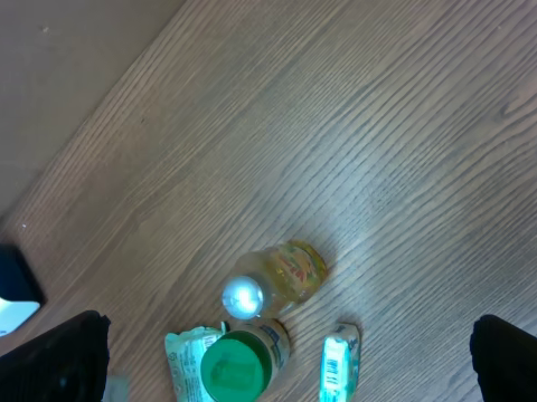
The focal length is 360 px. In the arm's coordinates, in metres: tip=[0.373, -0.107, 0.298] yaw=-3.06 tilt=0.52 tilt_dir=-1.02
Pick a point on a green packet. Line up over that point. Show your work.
Green packet: pixel (186, 345)
Going straight down, the gripper lands at: (372, 241)
Gap right in the image ≈ -0.216 m
Gap up in the image ≈ -0.129 m
Image right, in the arm's axes = (cos(yaw), sin(yaw)) = (cos(-3.06), sin(-3.06)) = (-0.997, -0.082)
Image up, in the arm's axes = (-sin(yaw), cos(yaw)) = (0.082, -0.997)
Move = gap right * image right + gap up * image up = -0.216 * (-0.997, -0.082) + (-0.129) * (0.082, -0.997) = (0.205, 0.146) m
Target = tip + move = (0.373, -0.107) + (0.205, 0.146) = (0.578, 0.039) m
Length of the move = sqrt(0.205^2 + 0.146^2) = 0.252 m
Lined up already (within 0.02 m)? 0.252 >= 0.02, so no
